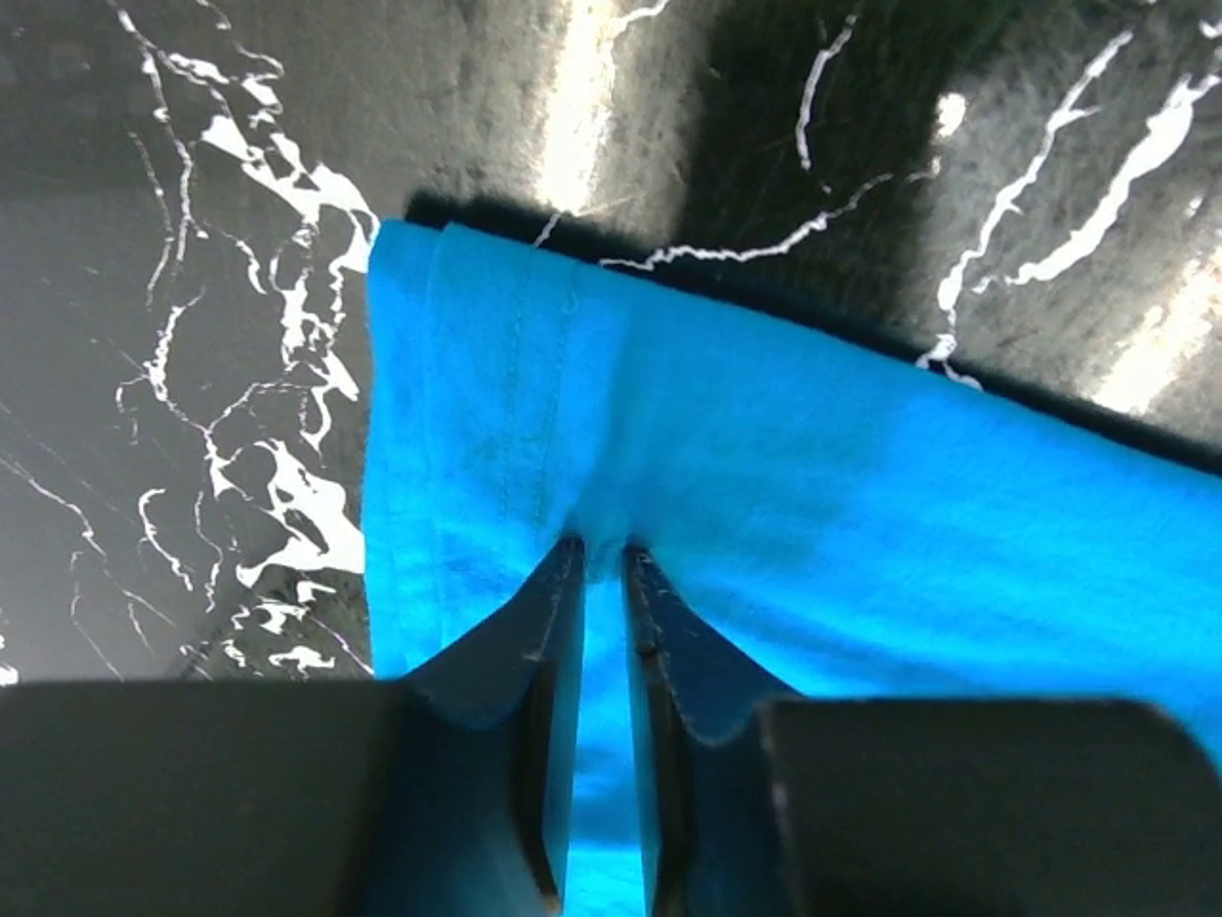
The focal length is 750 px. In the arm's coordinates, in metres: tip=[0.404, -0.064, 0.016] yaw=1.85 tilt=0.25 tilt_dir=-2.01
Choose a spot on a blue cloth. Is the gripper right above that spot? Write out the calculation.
Blue cloth: at (892, 530)
Going straight down, the gripper lands at: (604, 562)
Error right in the image ≈ 0.051 m
Error up in the image ≈ 0.021 m
Image right, in the arm's axes = (cos(yaw), sin(yaw)) = (cos(1.85), sin(1.85)) = (-0.276, 0.961)
Image up, in the arm's axes = (-sin(yaw), cos(yaw)) = (-0.961, -0.276)
Move = error right × image right + error up × image up = 0.051 × (-0.276, 0.961) + 0.021 × (-0.961, -0.276) = (-0.034, 0.043) m
Goal = tip + move = (0.404, -0.064) + (-0.034, 0.043) = (0.370, -0.021) m
Distance to move = √((-0.034)² + 0.043²) = 0.055 m
Lined up (within 0.02 m)? 0.055 ≥ 0.02, so no
